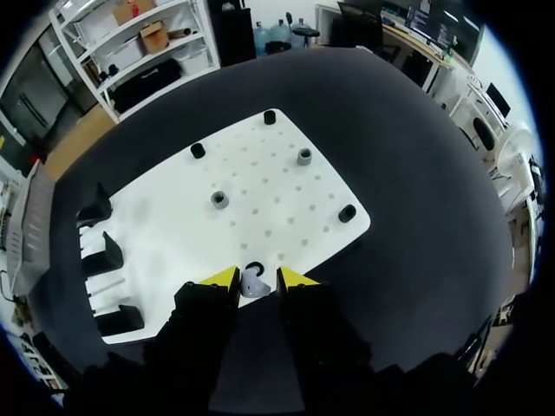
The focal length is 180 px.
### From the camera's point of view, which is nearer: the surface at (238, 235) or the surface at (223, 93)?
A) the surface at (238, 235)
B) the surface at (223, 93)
A)

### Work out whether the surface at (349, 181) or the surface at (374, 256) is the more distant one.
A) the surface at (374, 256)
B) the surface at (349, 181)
B)

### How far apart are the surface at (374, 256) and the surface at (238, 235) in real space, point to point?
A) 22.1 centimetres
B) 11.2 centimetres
B)

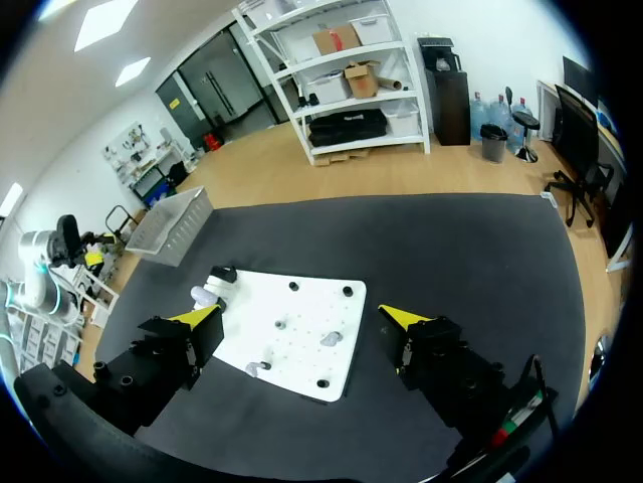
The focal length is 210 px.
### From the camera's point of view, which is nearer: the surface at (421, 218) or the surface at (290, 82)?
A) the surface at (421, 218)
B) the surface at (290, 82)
A)

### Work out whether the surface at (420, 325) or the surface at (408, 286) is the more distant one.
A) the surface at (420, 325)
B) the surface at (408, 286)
B)

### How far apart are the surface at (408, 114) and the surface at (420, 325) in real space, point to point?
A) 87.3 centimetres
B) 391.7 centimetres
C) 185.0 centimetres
C)

